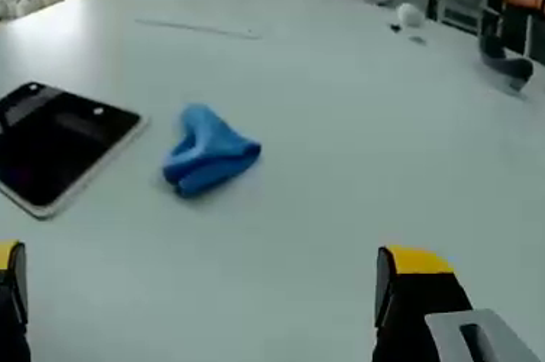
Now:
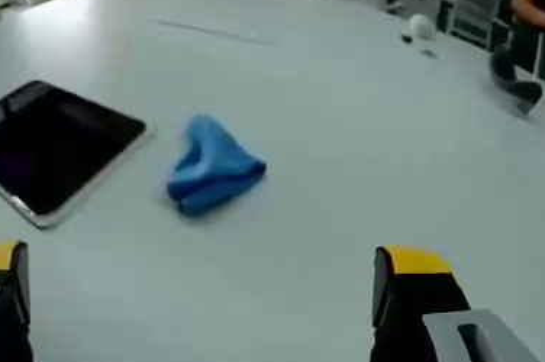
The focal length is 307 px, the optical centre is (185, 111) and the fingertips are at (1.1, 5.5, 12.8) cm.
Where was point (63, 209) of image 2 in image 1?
[60, 199]
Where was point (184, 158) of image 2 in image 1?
[180, 144]
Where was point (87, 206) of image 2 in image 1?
[85, 195]
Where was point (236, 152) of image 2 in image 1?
[231, 136]
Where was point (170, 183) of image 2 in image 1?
[166, 167]
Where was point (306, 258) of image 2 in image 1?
[306, 235]
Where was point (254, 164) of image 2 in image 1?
[248, 146]
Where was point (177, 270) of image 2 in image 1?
[177, 251]
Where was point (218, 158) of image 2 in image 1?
[213, 141]
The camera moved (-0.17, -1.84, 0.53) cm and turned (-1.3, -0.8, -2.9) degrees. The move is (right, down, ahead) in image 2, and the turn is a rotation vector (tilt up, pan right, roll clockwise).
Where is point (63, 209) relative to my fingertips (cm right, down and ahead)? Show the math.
In image 1: (60, 199)
Lens distortion: too large to triangulate
Depth ≈ 23.3 cm
Right of the camera ≈ -10.3 cm
Down from the camera ≈ 8.2 cm
From the fingertips = (right, down, depth) - fingertips = (-10.3, 8.2, 23.3) - (1.1, 5.5, 12.8) = (-11.4, 2.7, 10.5) cm
Between the fingers? no
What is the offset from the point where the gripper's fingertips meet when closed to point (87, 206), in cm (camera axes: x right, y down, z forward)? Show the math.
In image 1: (85, 195)
Lens distortion: small
With the camera's turn undone = (85, 195) rotated by (1.3, 0.8, 2.9) degrees = (86, 182)
Parallax in y = 182 - 206 = -24 px
Pixels from centre = 182 - 111 = 71 px
Depth = (focal length × move down - pixels from centre × move ahead) / parallax = (307 × (-1.84) - 71 × 0.53) / (-24) = (-564.88 - 37.63) / (-24) = -602.51 / (-24) = 25.1 cm
Right of the camera ≈ -8.6 cm
Down from the camera ≈ 8.3 cm
From the fingertips = (right, down, depth) - fingertips = (-8.6, 8.3, 25.1) - (1.1, 5.5, 12.8) = (-9.7, 2.8, 12.3) cm
Between the fingers? no
